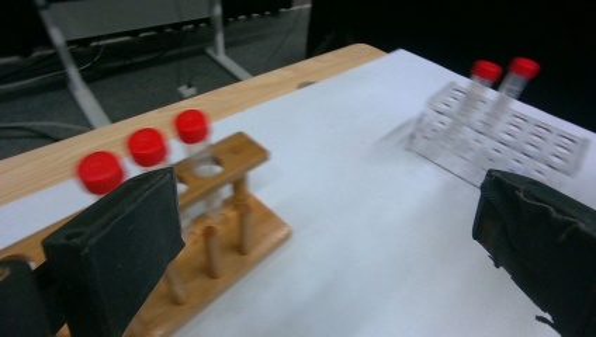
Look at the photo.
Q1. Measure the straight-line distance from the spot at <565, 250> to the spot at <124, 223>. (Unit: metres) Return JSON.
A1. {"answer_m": 0.091}

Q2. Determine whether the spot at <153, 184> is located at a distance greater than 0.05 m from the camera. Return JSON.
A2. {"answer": true}

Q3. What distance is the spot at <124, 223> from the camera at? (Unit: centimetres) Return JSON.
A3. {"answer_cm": 6.5}

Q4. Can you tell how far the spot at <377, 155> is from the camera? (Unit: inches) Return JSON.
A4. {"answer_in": 15.0}

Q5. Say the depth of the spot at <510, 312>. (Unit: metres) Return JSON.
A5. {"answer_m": 0.252}

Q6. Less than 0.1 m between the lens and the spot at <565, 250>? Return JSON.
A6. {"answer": true}

